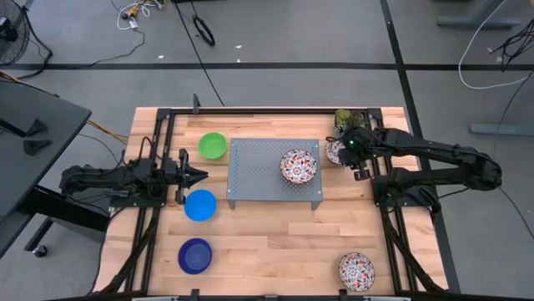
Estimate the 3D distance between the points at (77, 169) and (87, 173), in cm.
3.9
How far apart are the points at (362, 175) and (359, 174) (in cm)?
1.3
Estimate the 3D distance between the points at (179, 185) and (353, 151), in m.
0.571
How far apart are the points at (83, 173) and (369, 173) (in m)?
0.947
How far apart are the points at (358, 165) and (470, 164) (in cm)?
31.9
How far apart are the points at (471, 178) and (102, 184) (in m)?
1.125
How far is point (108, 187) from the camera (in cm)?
93.1
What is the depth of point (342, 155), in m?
0.875
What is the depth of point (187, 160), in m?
0.933
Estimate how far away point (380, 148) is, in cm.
75.4
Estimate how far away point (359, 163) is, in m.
0.912
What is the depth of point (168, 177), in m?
0.820
